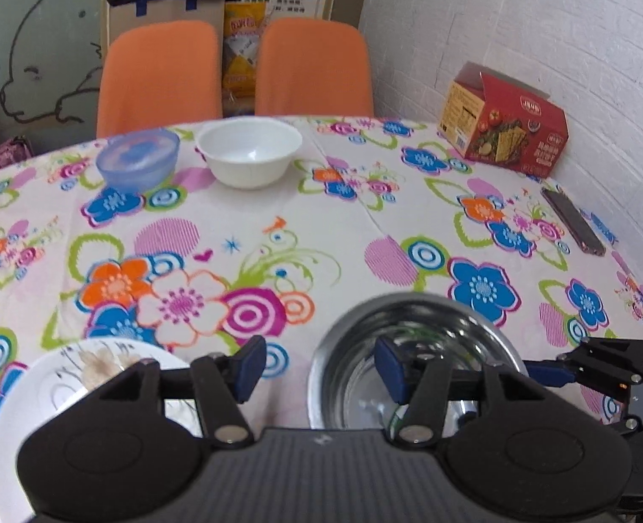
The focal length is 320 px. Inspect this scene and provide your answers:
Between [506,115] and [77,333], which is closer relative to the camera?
[77,333]

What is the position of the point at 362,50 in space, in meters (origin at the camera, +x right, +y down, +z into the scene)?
(0.124, -0.660, 0.819)

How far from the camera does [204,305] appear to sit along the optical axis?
22.1 centimetres

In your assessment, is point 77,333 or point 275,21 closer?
point 77,333

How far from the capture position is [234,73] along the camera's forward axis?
3.238ft

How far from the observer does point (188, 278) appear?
0.23 m

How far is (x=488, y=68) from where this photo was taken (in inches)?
16.70

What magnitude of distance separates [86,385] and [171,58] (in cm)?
81.8

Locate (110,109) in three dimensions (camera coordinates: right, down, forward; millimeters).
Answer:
(-572, -413, 637)

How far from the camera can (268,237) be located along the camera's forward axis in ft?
0.91

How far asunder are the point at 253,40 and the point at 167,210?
3.395 feet

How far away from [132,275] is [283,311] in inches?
5.14

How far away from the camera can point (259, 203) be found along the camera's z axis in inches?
12.21

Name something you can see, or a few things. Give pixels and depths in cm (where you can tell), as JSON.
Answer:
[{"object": "red cracker box", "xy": [504, 122], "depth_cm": 41.8}, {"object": "white flowered plate", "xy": [62, 391]}, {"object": "dark phone", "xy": [572, 221], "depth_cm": 39.5}, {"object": "steel bowl", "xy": [417, 323], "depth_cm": 19.2}, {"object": "blue translucent bowl", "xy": [138, 156], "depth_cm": 31.9}, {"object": "white bowl", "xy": [250, 151], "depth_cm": 35.8}]

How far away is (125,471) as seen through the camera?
0.04 meters

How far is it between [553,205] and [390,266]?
375mm

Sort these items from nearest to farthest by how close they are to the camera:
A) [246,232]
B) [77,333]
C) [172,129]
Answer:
1. [77,333]
2. [246,232]
3. [172,129]

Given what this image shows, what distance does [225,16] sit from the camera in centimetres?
86.4
